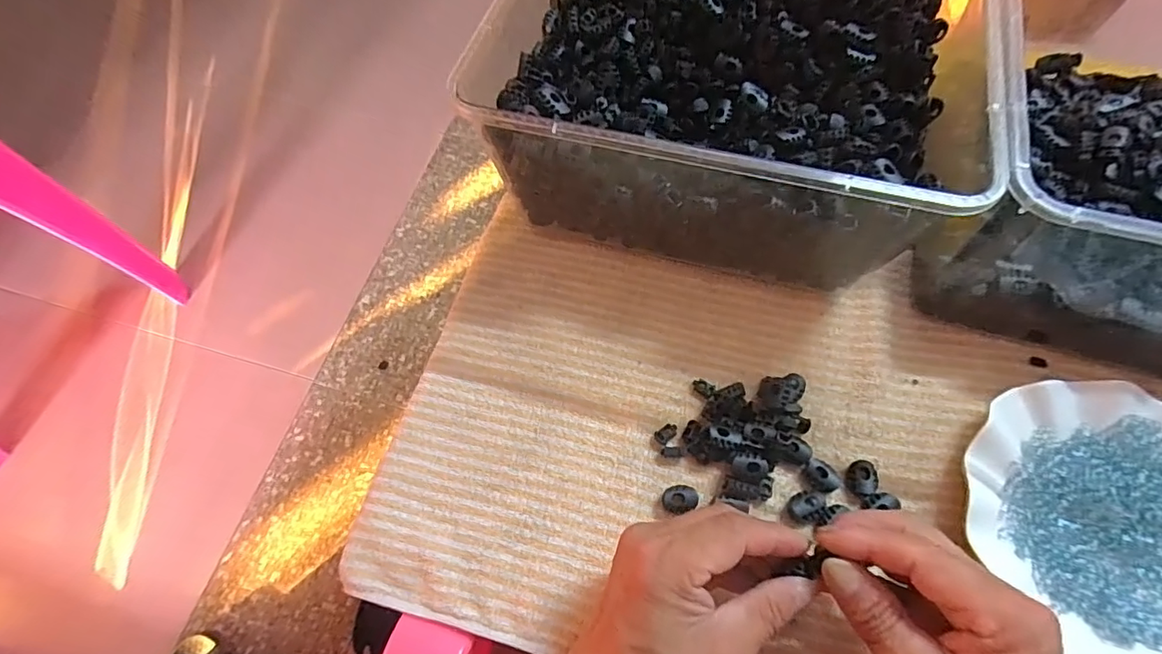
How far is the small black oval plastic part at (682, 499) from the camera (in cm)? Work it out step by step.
Endpoints: (659, 499), (699, 499)
True span ~ 2.5 cm
Span in the image = 699 - 659 = 40 px
Focal length ~ 520 px
Distance = focal length * true span / span in the image = 520 * 2.5 / 40 = 32.5 cm
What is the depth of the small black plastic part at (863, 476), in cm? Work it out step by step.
Endpoints: (860, 459), (860, 498)
True span ~ 2.5 cm
Span in the image = 498 - 459 = 39 px
Distance = focal length * true span / span in the image = 520 * 2.5 / 39 = 33.3 cm
